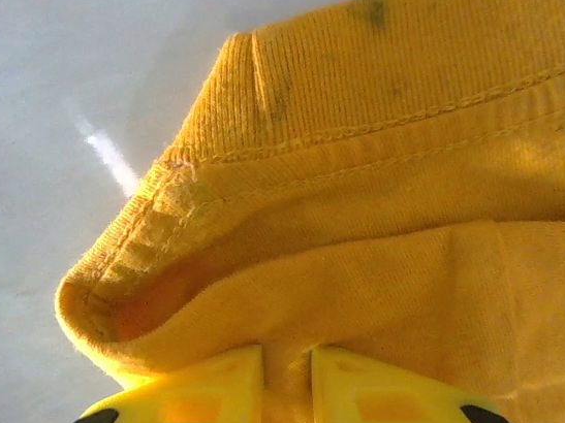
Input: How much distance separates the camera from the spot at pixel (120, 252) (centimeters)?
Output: Roughly 8.0 centimeters.
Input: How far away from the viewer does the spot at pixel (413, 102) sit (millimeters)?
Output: Depth: 77 millimeters.
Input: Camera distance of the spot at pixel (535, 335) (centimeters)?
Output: 9.0 centimeters or so.
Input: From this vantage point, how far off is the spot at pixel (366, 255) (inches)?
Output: Somewhere near 3.3 inches.
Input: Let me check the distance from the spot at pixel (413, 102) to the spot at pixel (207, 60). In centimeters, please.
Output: About 3.9 centimeters apart.
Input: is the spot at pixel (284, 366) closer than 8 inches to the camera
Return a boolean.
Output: True
